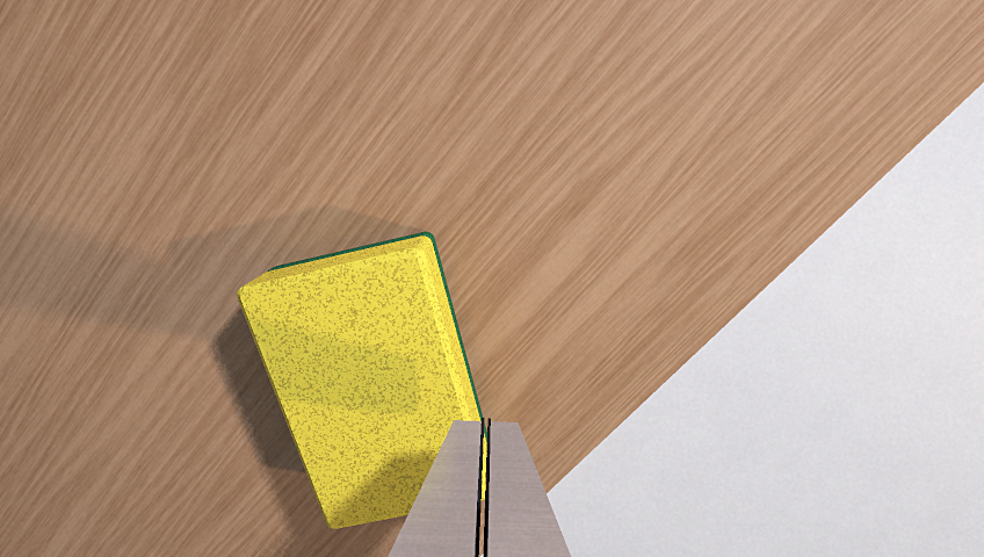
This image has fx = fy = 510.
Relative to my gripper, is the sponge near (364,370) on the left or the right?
left
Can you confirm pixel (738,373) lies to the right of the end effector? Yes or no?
Yes.
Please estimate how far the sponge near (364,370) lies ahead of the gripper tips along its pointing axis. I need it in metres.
0.021
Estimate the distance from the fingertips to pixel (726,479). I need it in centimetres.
11.2
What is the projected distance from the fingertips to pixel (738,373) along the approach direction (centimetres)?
4.8
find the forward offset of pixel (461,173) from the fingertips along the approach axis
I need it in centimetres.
4.8
